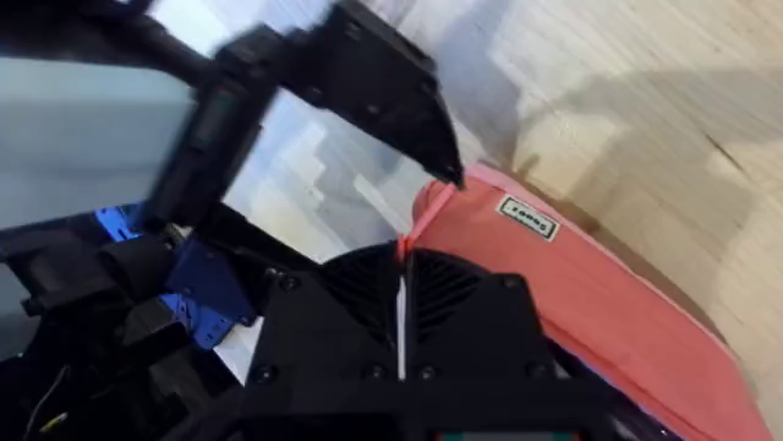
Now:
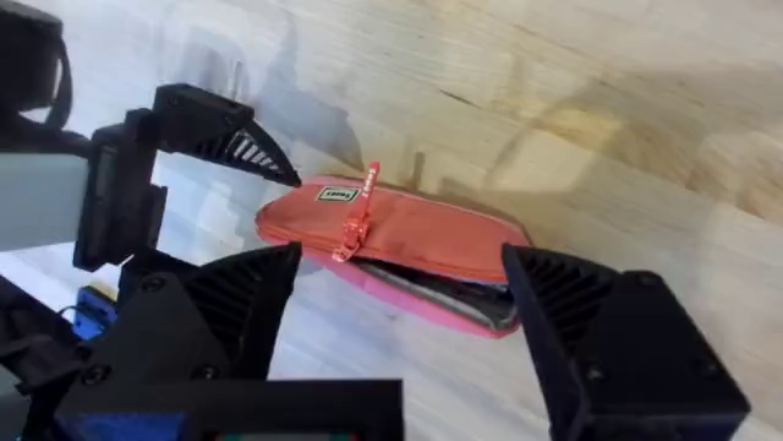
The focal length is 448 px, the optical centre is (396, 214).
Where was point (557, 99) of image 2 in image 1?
out of view
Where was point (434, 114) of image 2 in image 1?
[680, 162]
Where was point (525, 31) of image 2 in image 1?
out of view
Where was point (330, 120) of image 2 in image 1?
[523, 109]
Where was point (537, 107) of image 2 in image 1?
out of view
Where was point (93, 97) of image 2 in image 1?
out of view
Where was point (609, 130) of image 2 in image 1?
out of view
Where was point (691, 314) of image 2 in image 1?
out of view
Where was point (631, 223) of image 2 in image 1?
out of view
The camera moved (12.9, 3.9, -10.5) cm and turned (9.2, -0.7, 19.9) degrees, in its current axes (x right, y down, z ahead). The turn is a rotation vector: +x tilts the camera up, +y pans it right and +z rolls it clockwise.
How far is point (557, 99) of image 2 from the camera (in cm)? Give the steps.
In image 1: out of view, so can't triangulate
Depth ≈ 34.4 cm
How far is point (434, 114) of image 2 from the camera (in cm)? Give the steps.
In image 1: (680, 162)
Lens distortion: small
With the camera's turn undone = (680, 162) rotated by (-9.2, 0.7, -19.9) degrees = (659, 140)
Parallax in x = 659 - 434 = 225 px
Pixels from centre = 659 - 396 = 263 px
Depth = (focal length × move right - pixels from centre × move ahead) / parallax = (448 × 12.9 - 263 × (-10.5)) / 225 = (5779.2 - (-2761.5)) / 225 = 8540.7 / 225 = 38.0 cm
